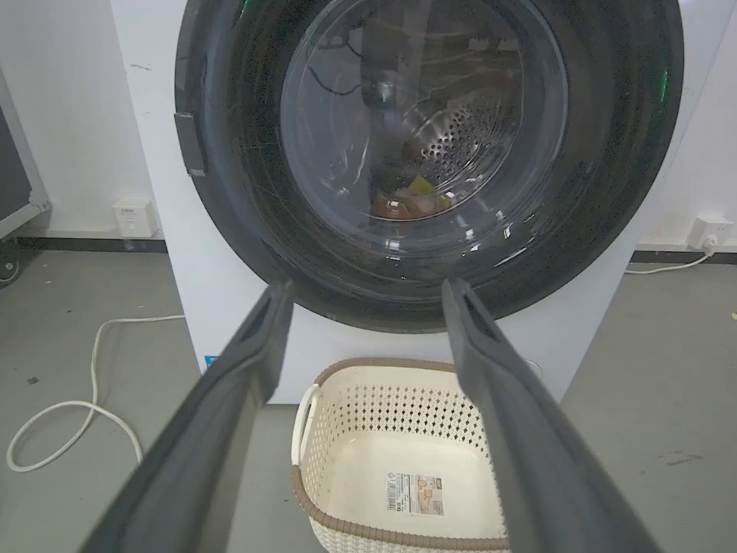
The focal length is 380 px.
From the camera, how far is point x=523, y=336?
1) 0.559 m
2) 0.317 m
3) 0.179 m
1
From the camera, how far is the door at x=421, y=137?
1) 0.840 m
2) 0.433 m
2
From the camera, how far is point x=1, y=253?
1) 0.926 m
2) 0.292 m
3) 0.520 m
1
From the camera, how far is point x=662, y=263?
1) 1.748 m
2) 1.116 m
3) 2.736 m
2
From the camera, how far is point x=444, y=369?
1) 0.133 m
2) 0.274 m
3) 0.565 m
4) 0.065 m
3
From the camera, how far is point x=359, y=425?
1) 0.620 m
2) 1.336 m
1
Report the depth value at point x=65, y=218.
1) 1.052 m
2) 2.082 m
1
